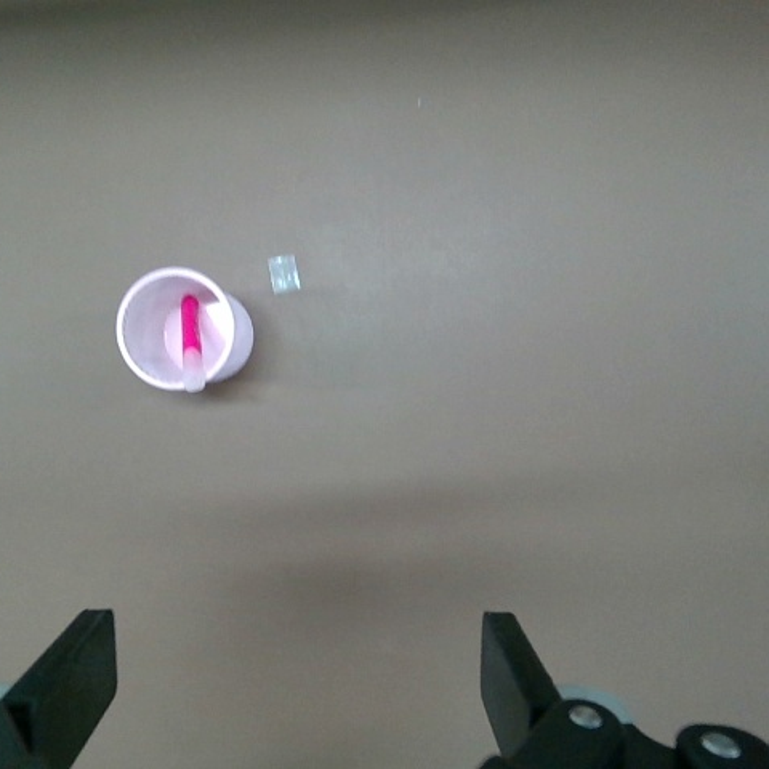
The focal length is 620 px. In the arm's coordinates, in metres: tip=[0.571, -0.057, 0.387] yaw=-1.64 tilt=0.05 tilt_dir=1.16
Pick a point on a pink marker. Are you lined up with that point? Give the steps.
Pink marker: at (194, 377)
Spot straight below the gripper: (351, 430)
Gap right in the image ≈ -0.114 m
Gap up in the image ≈ 0.053 m
Image right, in the arm's axes = (cos(yaw), sin(yaw)) = (cos(-1.64), sin(-1.64)) = (-0.069, -0.998)
Image up, in the arm's axes = (-sin(yaw), cos(yaw)) = (0.998, -0.069)
Move = gap right · image right + gap up · image up = -0.114 · (-0.069, -0.998) + 0.053 · (0.998, -0.069) = (0.061, 0.110) m
Goal = tip + move = (0.571, -0.057) + (0.061, 0.110) = (0.632, 0.053) m
Distance to move = √(0.061² + 0.110²) = 0.126 m
Lined up (within 0.02 m)? 0.126 ≥ 0.02, so no
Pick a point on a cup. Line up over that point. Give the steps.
Cup: at (151, 305)
Spot straight below the gripper: (351, 430)
Gap right in the image ≈ -0.162 m
Gap up in the image ≈ 0.111 m
Image right, in the arm's axes = (cos(yaw), sin(yaw)) = (cos(-1.64), sin(-1.64)) = (-0.069, -0.998)
Image up, in the arm's axes = (-sin(yaw), cos(yaw)) = (0.998, -0.069)
Move = gap right · image right + gap up · image up = -0.162 · (-0.069, -0.998) + 0.111 · (0.998, -0.069) = (0.122, 0.154) m
Goal = tip + move = (0.571, -0.057) + (0.122, 0.154) = (0.693, 0.097) m
Distance to move = √(0.122² + 0.154²) = 0.196 m
Lined up already (within 0.02 m)? 0.196 ≥ 0.02, so no
